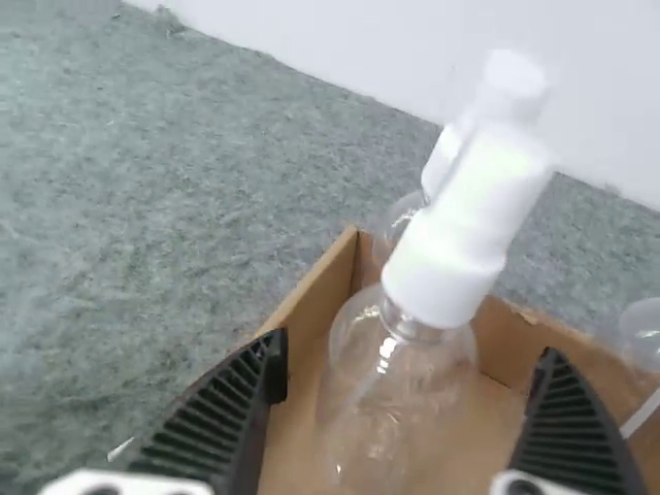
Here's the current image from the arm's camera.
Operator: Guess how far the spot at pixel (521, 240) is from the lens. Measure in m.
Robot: About 0.362 m
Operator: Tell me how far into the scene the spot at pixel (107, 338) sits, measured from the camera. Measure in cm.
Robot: About 24.7 cm
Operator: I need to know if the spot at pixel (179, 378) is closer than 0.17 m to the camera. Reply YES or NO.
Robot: NO
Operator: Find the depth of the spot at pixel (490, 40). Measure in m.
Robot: About 0.387 m
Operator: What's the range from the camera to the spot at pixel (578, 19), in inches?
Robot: About 13.7 in
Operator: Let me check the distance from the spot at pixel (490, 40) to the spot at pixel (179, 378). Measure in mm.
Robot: About 349 mm
